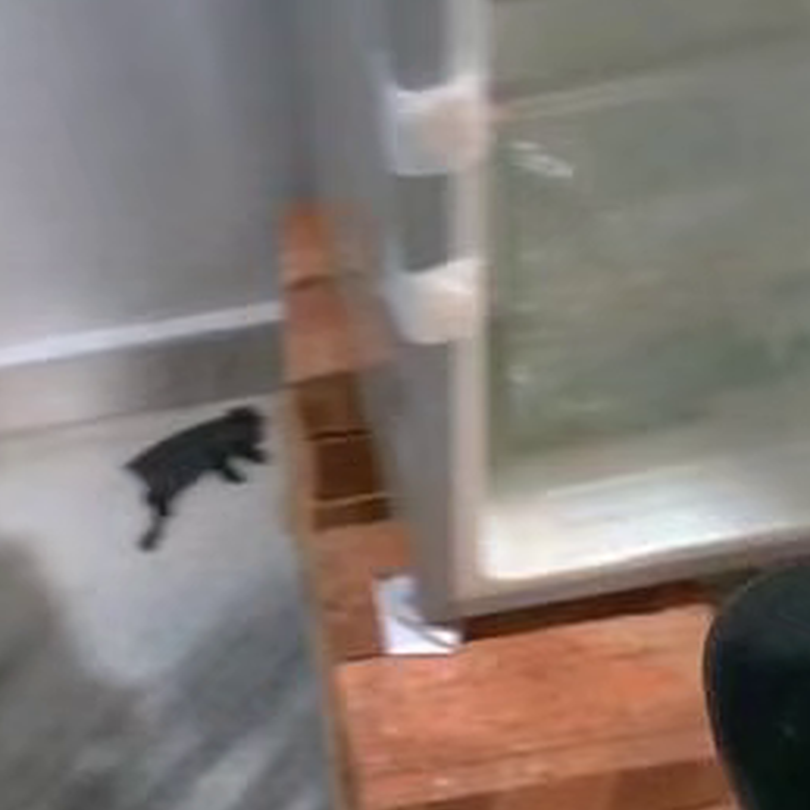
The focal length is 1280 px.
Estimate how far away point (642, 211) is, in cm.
60.7
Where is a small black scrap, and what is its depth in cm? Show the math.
Location: (201, 448)
Opposite edges: (146, 502), (260, 415)
Apparent size = √((260 - 146)² + (502 - 415)²) = 143 px
Real size ≈ 12.6 cm
Distance = focal length × real size / apparent size = 1280 × 12.6 / 143 = 112.8 cm
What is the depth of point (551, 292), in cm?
64.5
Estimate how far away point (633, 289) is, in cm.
64.8
